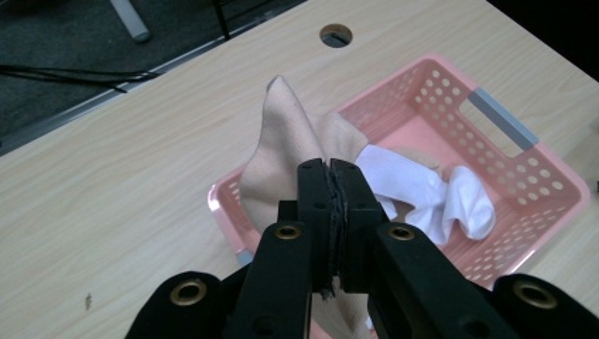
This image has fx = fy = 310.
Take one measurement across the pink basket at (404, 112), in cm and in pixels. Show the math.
True span ≈ 20.9 cm
Edge pixels: (387, 77), (539, 246)
Apparent span = √((539 - 387)² + (246 - 77)²) = 227 px
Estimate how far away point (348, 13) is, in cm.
47.8
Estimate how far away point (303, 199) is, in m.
0.087
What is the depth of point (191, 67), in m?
0.431
